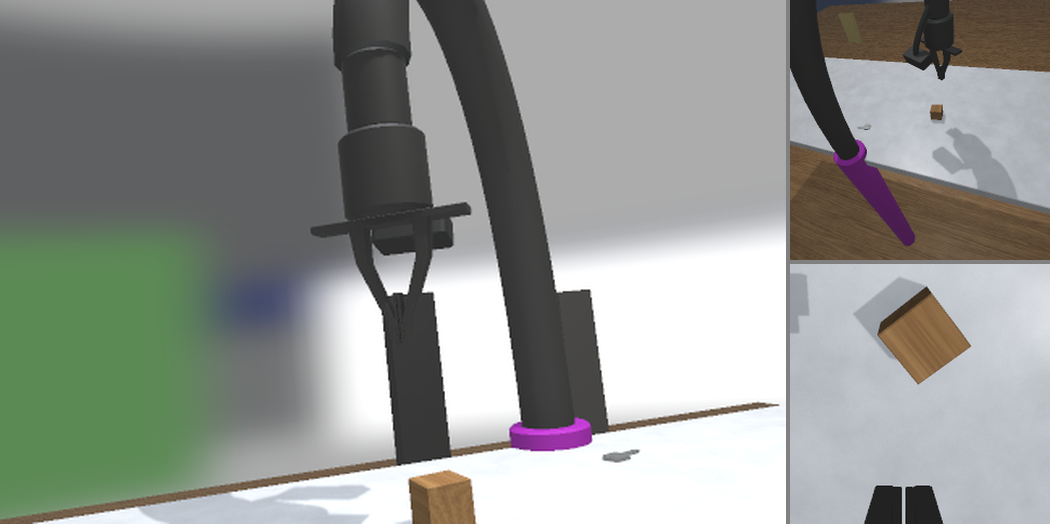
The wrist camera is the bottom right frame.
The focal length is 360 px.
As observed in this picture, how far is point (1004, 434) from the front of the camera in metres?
0.245

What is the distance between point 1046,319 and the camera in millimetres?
215

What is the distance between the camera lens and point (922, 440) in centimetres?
24.3

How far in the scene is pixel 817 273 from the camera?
19.6 centimetres

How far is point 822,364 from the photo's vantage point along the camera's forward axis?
21.8 centimetres

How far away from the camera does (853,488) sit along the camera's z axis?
0.255 meters

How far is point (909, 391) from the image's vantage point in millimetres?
229

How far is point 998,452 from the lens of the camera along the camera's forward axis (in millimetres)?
250
